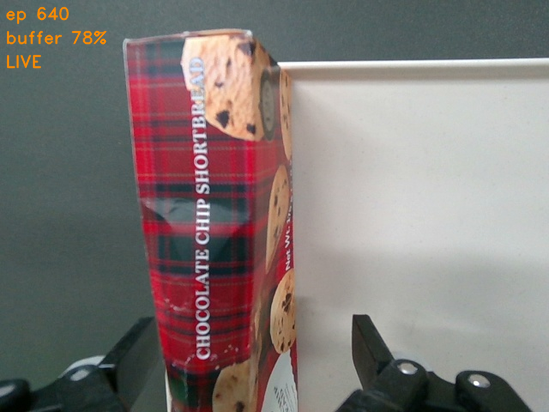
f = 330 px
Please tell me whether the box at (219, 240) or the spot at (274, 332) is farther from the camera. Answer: the spot at (274, 332)
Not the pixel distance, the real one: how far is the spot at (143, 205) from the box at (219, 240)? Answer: 2.7 cm
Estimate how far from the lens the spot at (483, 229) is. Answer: 18.0 cm
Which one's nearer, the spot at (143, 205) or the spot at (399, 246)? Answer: the spot at (143, 205)
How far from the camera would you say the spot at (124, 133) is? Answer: 19.3 cm
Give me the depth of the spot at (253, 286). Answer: 11.1 cm
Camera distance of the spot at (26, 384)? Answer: 9.9 cm
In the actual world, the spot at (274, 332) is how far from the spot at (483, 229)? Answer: 12.6 cm
